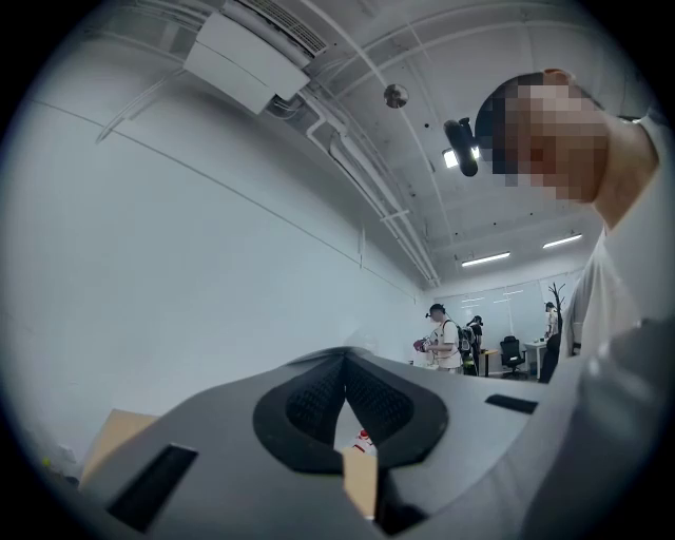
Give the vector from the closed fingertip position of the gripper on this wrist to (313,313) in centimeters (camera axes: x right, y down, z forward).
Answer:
(-21.3, 28.3, 113.8)

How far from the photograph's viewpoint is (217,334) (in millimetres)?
699

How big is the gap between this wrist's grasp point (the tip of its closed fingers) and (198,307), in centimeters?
92.4

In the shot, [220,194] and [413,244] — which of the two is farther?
[413,244]

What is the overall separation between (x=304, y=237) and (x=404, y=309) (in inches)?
96.54

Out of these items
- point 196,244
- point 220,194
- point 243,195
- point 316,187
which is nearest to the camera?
point 196,244

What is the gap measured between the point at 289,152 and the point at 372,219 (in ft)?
5.497

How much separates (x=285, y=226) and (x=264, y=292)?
551mm

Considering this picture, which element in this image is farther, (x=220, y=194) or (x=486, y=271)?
(x=486, y=271)

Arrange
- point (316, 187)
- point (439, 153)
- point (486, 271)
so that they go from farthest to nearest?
point (486, 271) > point (439, 153) > point (316, 187)

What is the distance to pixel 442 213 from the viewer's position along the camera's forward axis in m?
3.019

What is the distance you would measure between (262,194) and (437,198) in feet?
10.160

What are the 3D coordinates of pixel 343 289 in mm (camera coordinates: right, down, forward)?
(40, 178, 1598)

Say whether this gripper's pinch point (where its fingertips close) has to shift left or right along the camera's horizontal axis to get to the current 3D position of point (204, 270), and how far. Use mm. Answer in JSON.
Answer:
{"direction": "left", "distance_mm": 738}

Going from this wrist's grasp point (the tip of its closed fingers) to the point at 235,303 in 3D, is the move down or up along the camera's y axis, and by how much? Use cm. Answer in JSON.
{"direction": "down", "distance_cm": 12.7}

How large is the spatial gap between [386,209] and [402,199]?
0.315 m

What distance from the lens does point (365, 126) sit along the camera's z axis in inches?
61.44

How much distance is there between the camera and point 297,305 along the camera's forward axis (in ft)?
3.776

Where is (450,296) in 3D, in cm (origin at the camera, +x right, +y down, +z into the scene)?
(326.5, 73.1, 409.0)

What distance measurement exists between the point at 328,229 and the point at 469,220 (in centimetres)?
357.8

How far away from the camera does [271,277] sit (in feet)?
3.376

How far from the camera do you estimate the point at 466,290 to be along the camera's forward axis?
3866 millimetres

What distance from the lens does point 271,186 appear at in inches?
45.45

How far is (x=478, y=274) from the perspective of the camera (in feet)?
12.352

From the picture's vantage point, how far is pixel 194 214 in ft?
2.278

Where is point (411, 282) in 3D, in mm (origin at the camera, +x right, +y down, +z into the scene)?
(1772, 248, 3694)
